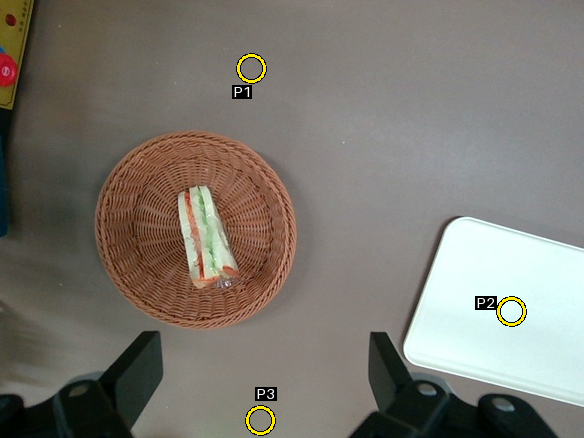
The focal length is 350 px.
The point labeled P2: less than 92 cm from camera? yes
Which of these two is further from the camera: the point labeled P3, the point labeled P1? point labeled P3
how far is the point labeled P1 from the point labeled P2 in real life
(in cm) 57.7
